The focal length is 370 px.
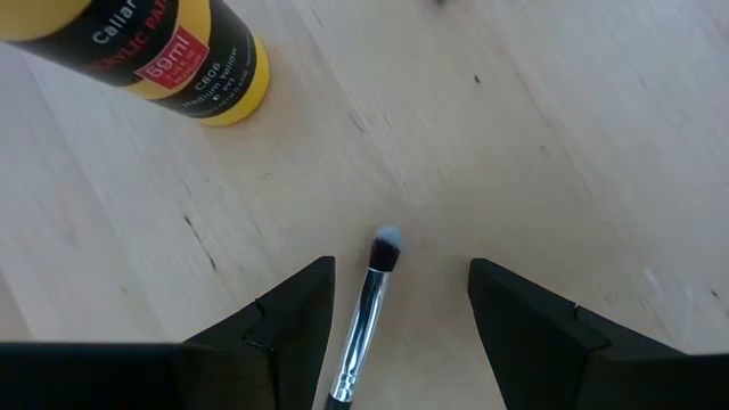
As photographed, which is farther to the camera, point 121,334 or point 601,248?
point 121,334

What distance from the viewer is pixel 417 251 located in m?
0.103

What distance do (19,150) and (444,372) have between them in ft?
0.504

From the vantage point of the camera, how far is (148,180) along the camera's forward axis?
4.53 inches

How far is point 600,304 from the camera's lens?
9.6 cm

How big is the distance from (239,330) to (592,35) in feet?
0.358

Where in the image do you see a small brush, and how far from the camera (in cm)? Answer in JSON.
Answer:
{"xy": [365, 326], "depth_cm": 10.4}

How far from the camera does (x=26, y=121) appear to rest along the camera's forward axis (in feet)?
0.398

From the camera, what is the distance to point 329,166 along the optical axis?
106mm

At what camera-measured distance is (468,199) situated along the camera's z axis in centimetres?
10.1

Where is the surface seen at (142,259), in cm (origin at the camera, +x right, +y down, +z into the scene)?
(-7.1, 1.6, 11.6)

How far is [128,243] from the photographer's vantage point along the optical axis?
4.59 inches

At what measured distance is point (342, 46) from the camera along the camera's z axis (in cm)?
10.5

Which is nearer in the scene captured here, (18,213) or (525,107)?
(525,107)

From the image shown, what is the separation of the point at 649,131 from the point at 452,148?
0.164 ft

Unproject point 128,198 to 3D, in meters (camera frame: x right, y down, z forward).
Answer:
(-0.076, -0.003, 0.116)

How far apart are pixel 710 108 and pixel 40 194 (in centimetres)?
19.8

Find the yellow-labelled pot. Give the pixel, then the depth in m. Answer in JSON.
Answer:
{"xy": [160, 54], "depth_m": 0.074}

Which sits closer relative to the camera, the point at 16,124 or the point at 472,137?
the point at 472,137
